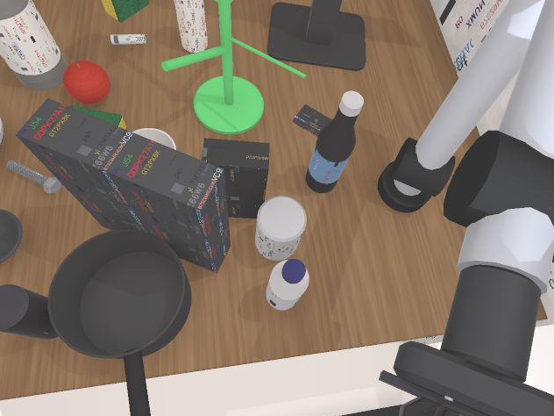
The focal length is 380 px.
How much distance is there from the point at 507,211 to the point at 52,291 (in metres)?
0.531

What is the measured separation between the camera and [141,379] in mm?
478

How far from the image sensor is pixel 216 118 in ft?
2.420

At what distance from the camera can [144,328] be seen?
589mm

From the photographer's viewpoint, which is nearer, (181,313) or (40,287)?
(181,313)

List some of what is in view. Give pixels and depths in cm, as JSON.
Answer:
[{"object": "box", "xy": [240, 173], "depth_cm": 52.5}, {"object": "bottle", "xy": [334, 145], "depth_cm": 57.1}, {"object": "pot", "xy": [121, 303], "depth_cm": 60.1}]

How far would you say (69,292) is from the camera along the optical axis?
56.2 cm

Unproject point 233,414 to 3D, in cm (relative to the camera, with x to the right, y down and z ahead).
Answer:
(-12.8, 61.4, 114.6)

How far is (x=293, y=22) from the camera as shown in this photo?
2.829ft

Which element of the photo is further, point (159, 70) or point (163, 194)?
point (159, 70)

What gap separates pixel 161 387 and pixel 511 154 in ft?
3.888

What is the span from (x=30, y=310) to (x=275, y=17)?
732 mm

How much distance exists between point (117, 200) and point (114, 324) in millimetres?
220

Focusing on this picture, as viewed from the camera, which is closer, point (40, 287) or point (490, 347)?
point (490, 347)

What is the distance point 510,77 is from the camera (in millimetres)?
469

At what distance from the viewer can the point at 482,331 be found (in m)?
0.228

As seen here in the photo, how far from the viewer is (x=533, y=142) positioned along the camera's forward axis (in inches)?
10.45

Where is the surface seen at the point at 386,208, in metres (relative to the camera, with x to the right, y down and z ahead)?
(0.206, 0.001, 0.708)
